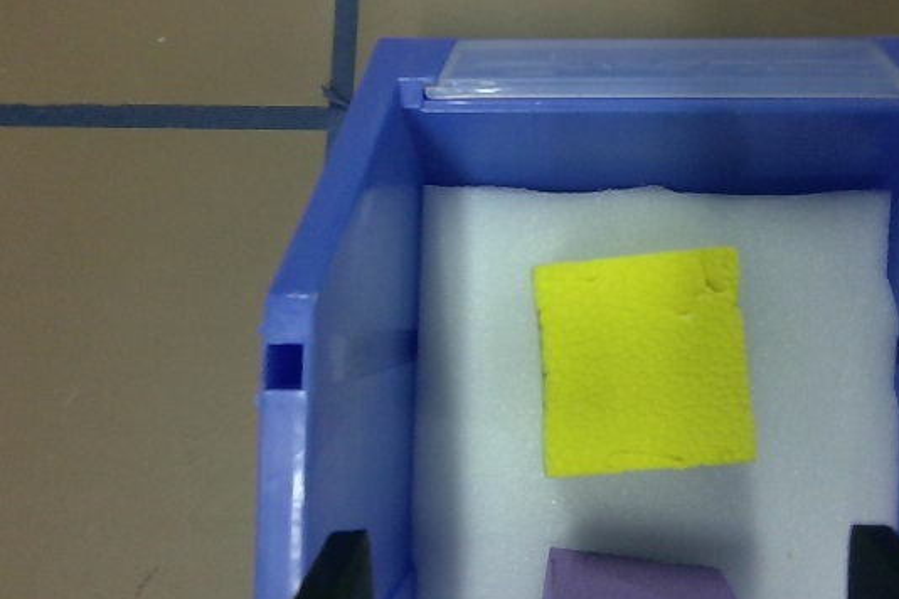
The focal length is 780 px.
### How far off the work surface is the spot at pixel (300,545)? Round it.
5 inches

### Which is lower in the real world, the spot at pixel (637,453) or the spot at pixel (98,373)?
the spot at pixel (98,373)

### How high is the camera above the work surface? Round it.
12 inches

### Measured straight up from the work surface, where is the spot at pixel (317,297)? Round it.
5 inches

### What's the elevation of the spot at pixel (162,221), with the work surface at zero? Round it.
0 inches

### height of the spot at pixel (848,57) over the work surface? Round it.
2 inches

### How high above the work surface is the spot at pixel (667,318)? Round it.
4 inches

